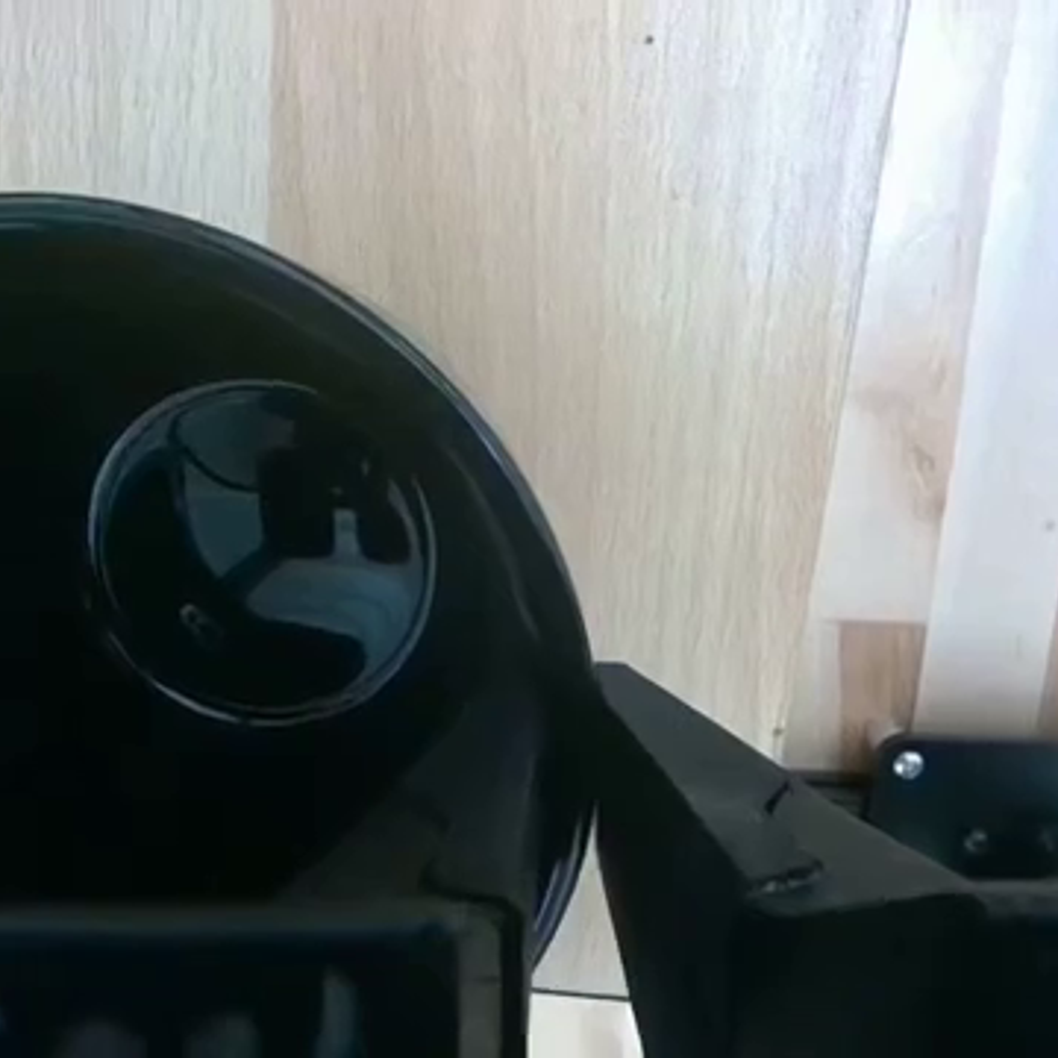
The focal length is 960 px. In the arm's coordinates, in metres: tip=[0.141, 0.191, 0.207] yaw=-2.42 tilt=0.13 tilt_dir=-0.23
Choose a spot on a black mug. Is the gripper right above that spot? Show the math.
Black mug: at (72, 583)
Spot straight below the gripper: (550, 536)
Gap right in the image ≈ -0.079 m
Gap up in the image ≈ -0.002 m
Image right, in the arm's axes = (cos(yaw), sin(yaw)) = (cos(-2.42), sin(-2.42)) = (-0.751, -0.661)
Image up, in the arm's axes = (-sin(yaw), cos(yaw)) = (0.661, -0.751)
Move = gap right × image right + gap up × image up = -0.079 × (-0.751, -0.661) + (-0.002) × (0.661, -0.751) = (0.058, 0.054) m
Target = tip + move = (0.141, 0.191) + (0.058, 0.054) = (0.199, 0.245) m
Length of the move = √(0.058² + 0.054²) = 0.079 m
Lined up (within 0.02 m)? 0.079 ≥ 0.02, so no
